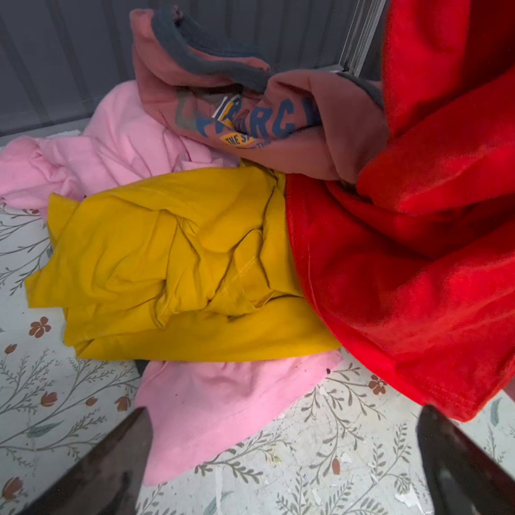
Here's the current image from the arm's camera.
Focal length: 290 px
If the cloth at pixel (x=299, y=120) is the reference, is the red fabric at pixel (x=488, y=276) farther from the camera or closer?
closer
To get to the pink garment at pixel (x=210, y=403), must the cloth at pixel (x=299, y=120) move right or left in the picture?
left
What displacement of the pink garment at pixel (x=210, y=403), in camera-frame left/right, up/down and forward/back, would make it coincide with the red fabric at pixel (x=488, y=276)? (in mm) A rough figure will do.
155 mm to the right, then 104 mm up, then 104 mm back
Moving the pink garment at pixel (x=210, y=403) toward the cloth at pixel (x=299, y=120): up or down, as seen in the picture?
up
